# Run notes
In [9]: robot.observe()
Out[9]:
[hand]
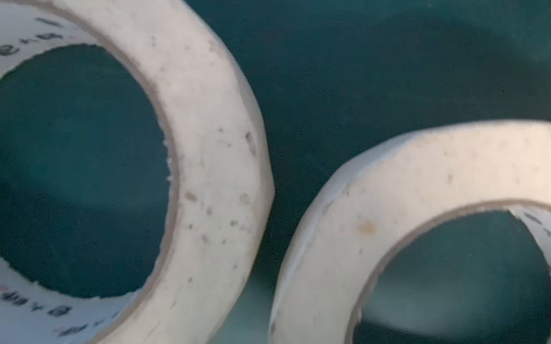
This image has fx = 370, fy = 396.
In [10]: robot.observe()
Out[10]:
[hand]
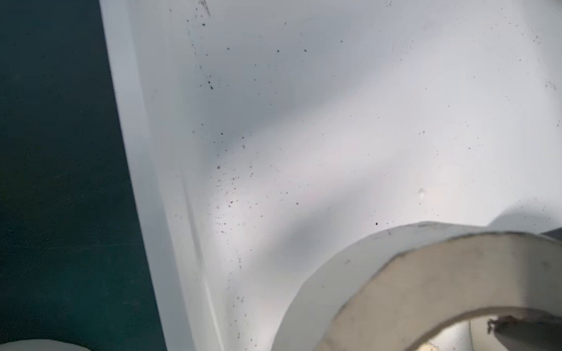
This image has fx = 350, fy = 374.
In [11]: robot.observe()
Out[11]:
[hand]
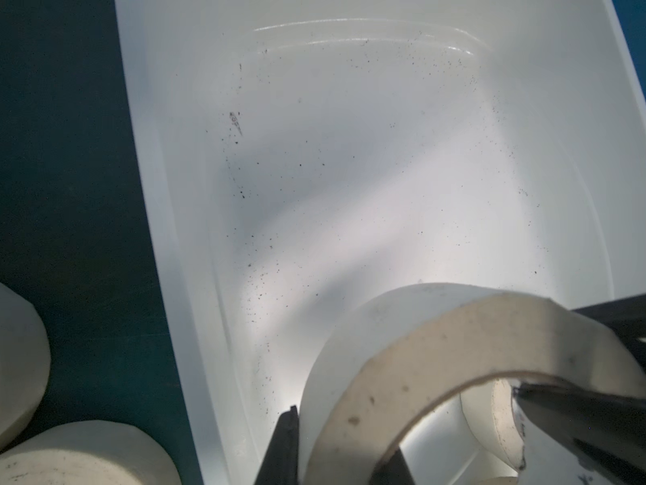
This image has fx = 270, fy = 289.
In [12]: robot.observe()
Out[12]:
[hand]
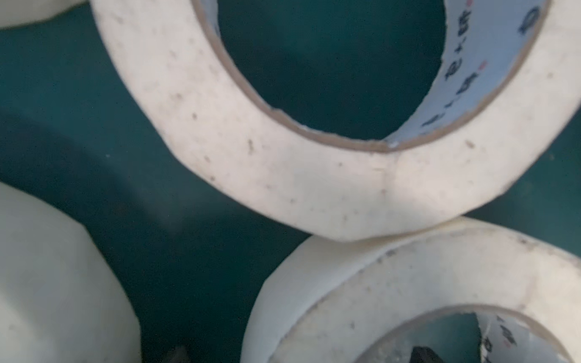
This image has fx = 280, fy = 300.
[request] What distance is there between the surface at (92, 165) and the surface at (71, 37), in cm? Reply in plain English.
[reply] Best guess: 3.4 cm.
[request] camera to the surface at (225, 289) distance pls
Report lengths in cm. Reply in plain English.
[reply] Roughly 9.4 cm.
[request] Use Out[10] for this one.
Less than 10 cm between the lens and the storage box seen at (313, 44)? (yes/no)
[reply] no
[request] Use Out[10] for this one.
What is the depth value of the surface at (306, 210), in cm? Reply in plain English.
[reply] Approximately 22.8 cm.
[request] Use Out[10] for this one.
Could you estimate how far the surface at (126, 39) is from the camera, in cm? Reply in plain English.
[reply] Its depth is about 14.1 cm.
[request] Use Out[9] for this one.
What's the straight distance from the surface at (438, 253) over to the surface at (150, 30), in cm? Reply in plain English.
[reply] Approximately 10.5 cm.
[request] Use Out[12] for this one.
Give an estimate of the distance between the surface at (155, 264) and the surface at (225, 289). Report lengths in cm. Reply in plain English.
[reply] Estimated: 2.3 cm.
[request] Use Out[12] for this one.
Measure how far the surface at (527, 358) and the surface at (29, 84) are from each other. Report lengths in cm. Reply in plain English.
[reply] About 16.6 cm, straight-line.
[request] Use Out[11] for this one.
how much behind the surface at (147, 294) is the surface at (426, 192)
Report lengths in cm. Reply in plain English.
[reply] Looks like 4.4 cm.
